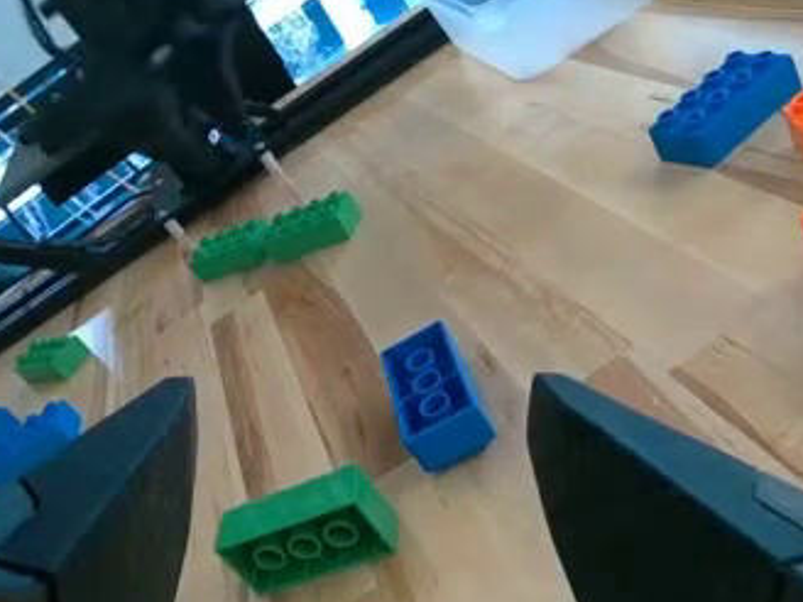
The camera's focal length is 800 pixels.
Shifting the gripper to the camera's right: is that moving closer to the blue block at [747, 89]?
yes

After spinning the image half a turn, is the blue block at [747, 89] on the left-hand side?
yes

